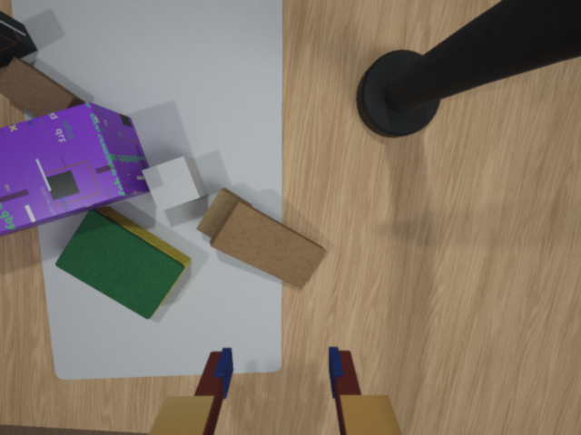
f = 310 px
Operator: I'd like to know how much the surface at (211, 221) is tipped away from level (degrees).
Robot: 0
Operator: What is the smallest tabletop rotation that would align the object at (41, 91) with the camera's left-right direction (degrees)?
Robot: 36
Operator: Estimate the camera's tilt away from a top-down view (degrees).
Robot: 9
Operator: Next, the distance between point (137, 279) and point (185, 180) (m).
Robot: 0.120
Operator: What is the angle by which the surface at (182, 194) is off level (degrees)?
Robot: 0
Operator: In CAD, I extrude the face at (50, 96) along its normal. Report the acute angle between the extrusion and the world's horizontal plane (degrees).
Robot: 90
